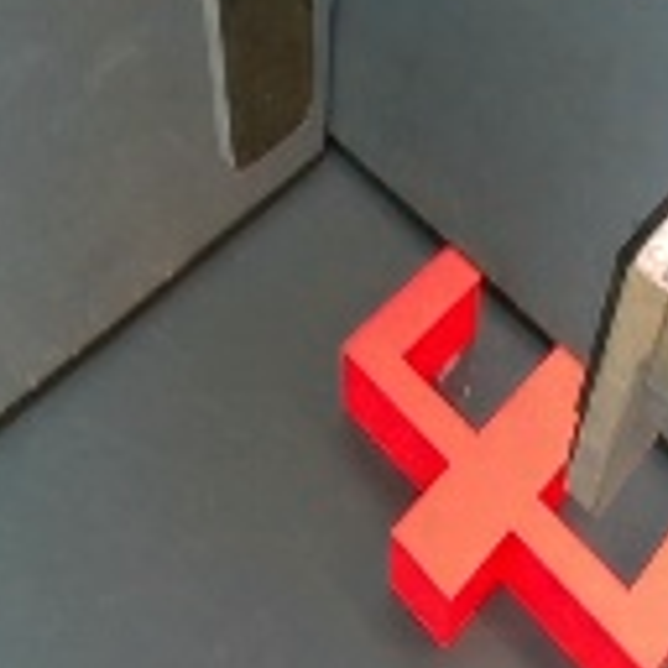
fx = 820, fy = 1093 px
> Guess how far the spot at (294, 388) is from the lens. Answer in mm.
It's 374 millimetres away.
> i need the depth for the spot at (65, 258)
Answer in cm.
Estimated at 37.5 centimetres.
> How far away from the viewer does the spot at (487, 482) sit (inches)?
12.2 inches.
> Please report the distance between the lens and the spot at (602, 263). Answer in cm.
36.5 centimetres from the camera.
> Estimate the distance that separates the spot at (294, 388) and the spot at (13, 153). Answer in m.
The distance is about 0.143 metres.
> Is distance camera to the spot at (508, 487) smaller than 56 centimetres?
yes
